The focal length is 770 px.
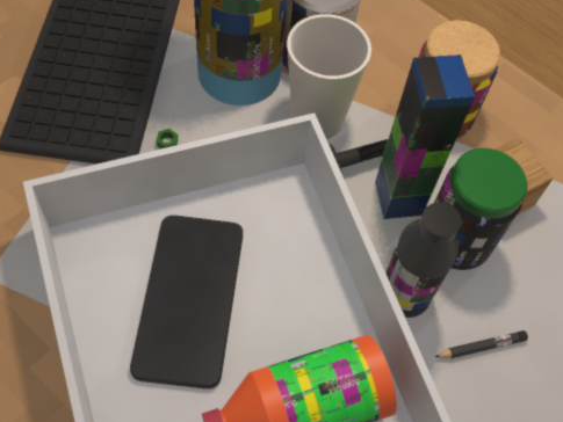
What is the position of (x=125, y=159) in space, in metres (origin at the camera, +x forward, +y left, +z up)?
(0.666, 0.134, 0.044)

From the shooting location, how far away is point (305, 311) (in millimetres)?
683

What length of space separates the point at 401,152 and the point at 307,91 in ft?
0.366

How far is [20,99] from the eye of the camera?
30.16 inches

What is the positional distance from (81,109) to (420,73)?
34.8 centimetres

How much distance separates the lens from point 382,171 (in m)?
0.725

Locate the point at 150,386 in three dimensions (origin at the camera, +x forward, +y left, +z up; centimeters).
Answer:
(64.2, 10.9, -14.6)

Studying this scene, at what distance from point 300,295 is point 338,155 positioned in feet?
0.471

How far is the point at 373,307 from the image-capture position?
662 millimetres

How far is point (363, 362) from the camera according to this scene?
592 mm

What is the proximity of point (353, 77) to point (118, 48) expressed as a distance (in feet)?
0.874

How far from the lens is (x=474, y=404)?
0.652 m

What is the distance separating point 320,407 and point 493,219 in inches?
8.34

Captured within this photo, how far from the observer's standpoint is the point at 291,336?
0.670 m

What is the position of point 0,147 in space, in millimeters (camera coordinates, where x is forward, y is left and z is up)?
(744, 268, 60)

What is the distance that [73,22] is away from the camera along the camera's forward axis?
32.20 inches

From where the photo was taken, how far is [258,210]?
732 mm
